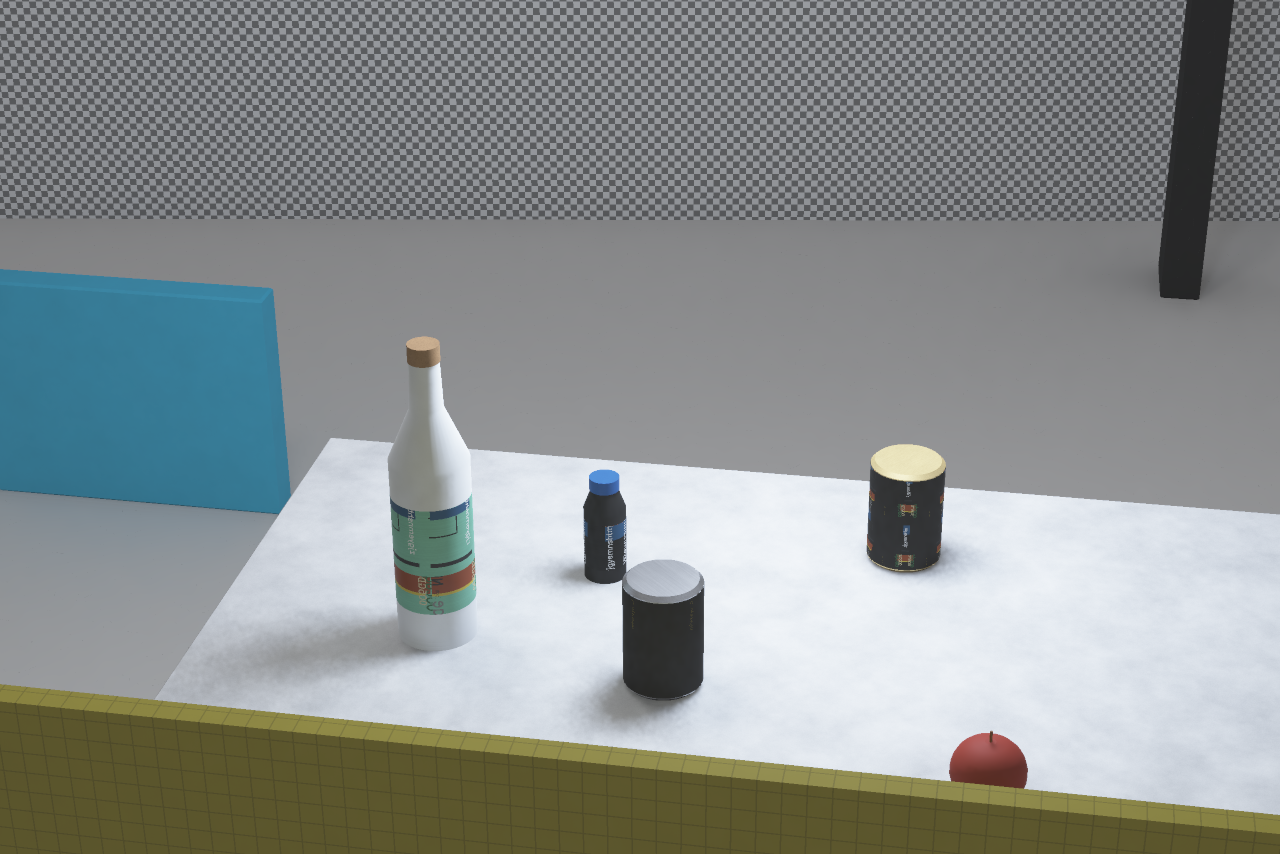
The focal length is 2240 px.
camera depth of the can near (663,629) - 6.5 feet
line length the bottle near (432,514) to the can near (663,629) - 0.8 feet
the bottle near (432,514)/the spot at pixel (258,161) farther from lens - The spot at pixel (258,161)
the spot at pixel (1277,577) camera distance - 7.3 feet
